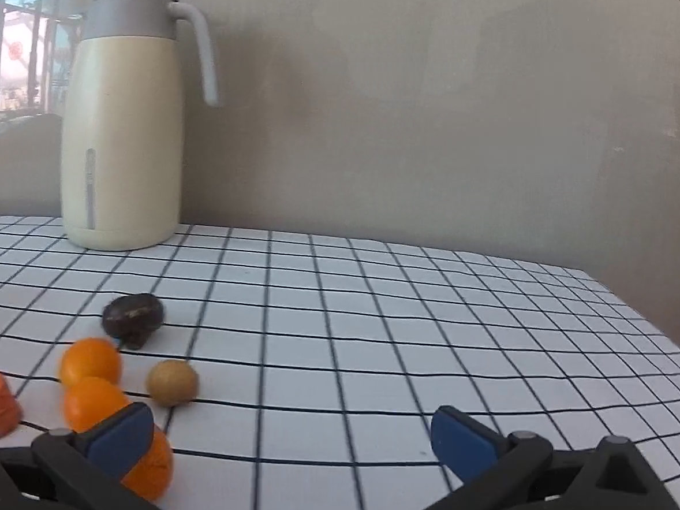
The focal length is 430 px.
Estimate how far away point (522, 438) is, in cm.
8.5
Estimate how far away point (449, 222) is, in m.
0.529
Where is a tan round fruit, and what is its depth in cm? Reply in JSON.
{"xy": [172, 383], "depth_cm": 20.8}
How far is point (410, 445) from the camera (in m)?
0.211
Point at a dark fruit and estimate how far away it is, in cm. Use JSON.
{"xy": [133, 317], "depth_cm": 24.8}
